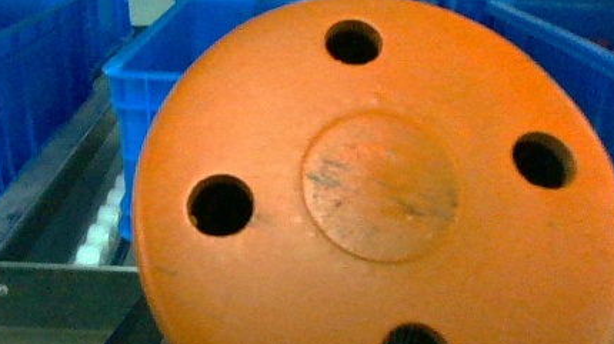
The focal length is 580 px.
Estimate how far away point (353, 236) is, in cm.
7.7
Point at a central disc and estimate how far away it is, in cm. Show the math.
Position in the image: (377, 174)
Opposite edges: (307, 151), (449, 222)
Span in pixels = √((449 - 307)² + (222 - 151)²) = 159 px
Real span ≈ 2.1 cm
Depth = focal length × real span / span in pixels = 580 × 2.1 / 159 = 7.7 cm
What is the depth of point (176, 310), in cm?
7.4
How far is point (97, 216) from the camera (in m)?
0.591
